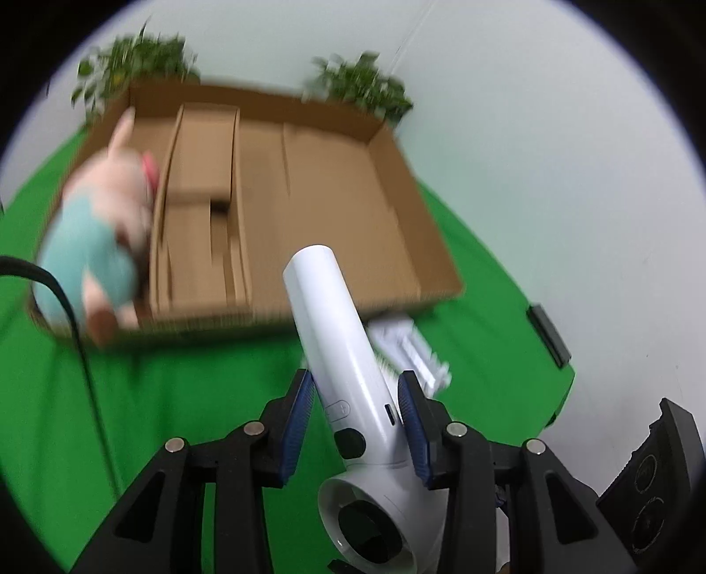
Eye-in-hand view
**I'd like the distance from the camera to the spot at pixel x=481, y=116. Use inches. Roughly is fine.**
26 in.

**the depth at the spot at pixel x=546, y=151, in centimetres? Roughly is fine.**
51 cm.

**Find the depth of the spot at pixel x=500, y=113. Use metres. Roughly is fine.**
0.59 m.

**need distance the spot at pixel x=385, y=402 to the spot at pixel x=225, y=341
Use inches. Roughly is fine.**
7 in.

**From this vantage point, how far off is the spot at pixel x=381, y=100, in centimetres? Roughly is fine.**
85 cm.

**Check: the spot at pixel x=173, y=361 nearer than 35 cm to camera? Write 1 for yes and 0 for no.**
1

